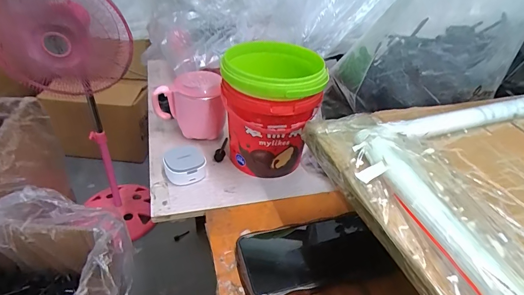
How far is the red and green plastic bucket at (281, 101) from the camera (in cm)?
47.6
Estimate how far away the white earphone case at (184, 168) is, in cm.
47.3
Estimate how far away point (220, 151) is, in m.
0.517
